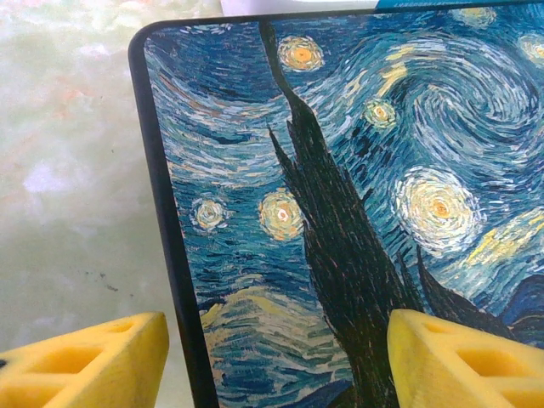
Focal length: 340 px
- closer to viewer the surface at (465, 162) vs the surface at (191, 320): The surface at (191, 320).
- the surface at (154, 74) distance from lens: 0.11 m.
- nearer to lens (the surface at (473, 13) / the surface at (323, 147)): The surface at (323, 147).
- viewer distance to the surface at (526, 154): 0.13 m.
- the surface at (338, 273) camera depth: 0.10 m.
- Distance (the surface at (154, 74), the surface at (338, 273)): 0.09 m.
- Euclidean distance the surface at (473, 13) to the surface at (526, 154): 0.07 m.
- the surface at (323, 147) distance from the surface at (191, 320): 0.07 m.
